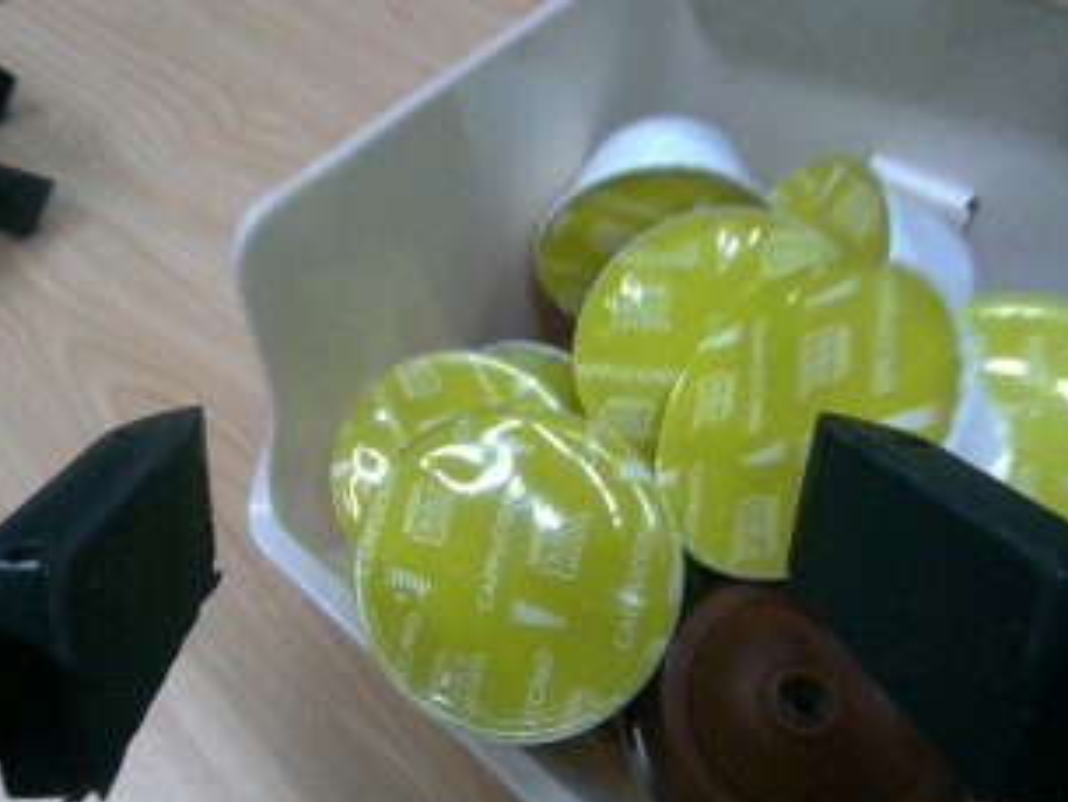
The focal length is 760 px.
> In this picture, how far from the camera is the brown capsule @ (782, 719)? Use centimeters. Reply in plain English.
The camera is separated from the brown capsule @ (782, 719) by 10.2 centimeters.
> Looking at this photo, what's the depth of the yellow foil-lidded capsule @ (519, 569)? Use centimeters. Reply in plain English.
The range from the camera to the yellow foil-lidded capsule @ (519, 569) is 12.1 centimeters.
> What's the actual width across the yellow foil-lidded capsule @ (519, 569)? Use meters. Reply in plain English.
For the yellow foil-lidded capsule @ (519, 569), the width is 0.053 meters.
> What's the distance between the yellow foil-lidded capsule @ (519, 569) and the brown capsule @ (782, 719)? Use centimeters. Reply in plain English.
The Euclidean distance from the yellow foil-lidded capsule @ (519, 569) to the brown capsule @ (782, 719) measures 4.2 centimeters.
